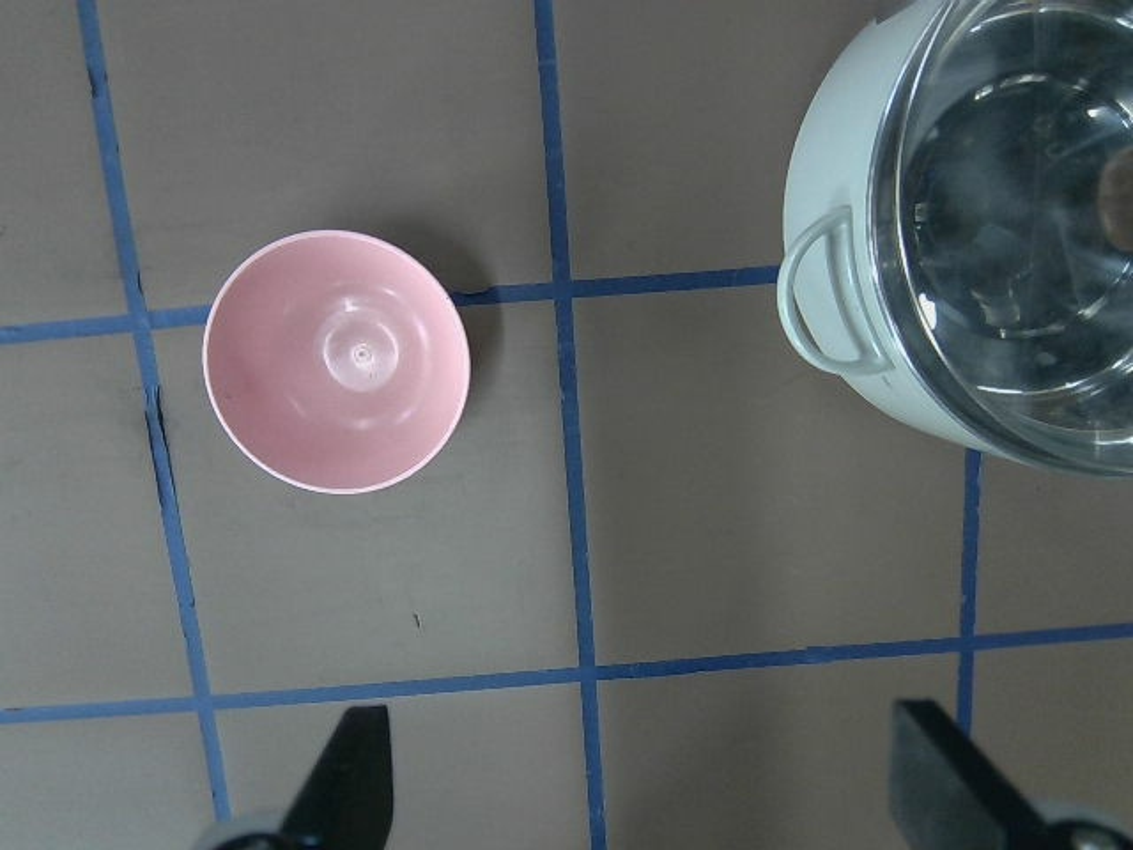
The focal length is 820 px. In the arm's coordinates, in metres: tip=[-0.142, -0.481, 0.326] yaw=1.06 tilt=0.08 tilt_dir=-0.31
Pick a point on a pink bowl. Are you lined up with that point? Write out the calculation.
Pink bowl: pixel (337, 346)
Spot straight below the gripper: (583, 422)
Error right in the image: about -0.139 m
Error up in the image: about 0.047 m
Image right, in the arm's axes = (cos(yaw), sin(yaw)) = (cos(1.06), sin(1.06)) = (0.489, 0.872)
Image up, in the arm's axes = (-sin(yaw), cos(yaw)) = (-0.872, 0.489)
Move = error right * image right + error up * image up = -0.139 * (0.489, 0.872) + 0.047 * (-0.872, 0.489) = (-0.109, -0.098) m
Goal = tip + move = (-0.142, -0.481) + (-0.109, -0.098) = (-0.251, -0.579) m
Length of the move = sqrt((-0.109)^2 + (-0.098)^2) = 0.147 m
Lined up (within 0.02 m)? 0.147 >= 0.02, so no
